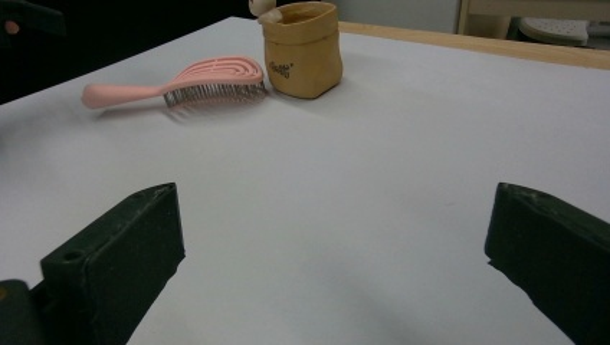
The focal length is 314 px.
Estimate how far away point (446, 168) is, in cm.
21.8
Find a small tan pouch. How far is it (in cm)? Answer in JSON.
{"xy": [301, 48], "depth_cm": 29.0}
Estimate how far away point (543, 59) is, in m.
0.349
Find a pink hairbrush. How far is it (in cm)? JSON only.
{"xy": [189, 81], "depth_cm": 33.7}
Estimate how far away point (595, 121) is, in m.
0.230
